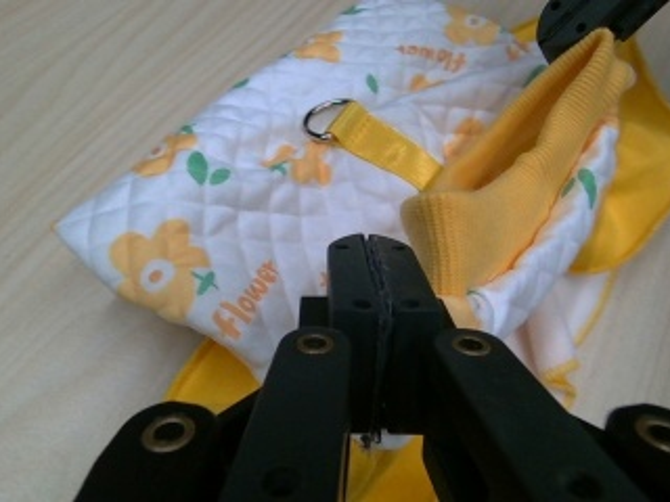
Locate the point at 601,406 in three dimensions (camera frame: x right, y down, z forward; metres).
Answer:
(0.096, 0.056, 0.164)

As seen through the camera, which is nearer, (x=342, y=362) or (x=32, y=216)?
(x=342, y=362)

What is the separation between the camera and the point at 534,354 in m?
0.163

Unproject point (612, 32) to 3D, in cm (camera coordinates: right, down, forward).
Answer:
(8.4, -6.6, 13.8)

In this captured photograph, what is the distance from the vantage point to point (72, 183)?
18.5 centimetres

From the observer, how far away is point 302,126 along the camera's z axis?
0.168 metres

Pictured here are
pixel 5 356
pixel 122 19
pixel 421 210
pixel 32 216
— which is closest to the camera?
pixel 421 210

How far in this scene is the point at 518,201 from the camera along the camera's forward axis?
11.2cm

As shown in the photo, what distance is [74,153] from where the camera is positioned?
0.628ft

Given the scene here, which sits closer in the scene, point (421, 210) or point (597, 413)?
point (421, 210)

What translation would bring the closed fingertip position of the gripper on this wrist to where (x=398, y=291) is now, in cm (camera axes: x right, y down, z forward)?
(0.4, 0.0, -3.1)

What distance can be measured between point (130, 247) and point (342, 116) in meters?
0.087

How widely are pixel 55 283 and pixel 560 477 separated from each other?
172mm

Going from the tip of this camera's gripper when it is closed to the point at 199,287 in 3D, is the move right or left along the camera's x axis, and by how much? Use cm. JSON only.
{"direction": "left", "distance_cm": 4.9}

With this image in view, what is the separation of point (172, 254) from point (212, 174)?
3.0 cm

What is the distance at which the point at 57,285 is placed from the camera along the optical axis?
164 mm

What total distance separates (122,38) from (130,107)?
1.90 inches

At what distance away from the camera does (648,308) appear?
0.607 ft

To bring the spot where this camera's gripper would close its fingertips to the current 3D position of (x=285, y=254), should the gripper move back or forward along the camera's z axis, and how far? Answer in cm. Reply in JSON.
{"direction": "forward", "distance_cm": 3.2}

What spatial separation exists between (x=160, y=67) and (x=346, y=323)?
0.195 m

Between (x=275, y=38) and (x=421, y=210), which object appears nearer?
(x=421, y=210)

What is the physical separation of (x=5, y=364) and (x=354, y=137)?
0.470ft

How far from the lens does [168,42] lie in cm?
22.8

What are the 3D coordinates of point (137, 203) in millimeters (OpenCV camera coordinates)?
(-64, -15, 145)

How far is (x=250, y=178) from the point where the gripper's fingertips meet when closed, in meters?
0.063

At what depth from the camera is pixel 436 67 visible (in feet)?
0.640

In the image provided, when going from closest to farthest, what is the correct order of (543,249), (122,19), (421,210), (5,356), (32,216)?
(421,210) < (543,249) < (5,356) < (32,216) < (122,19)
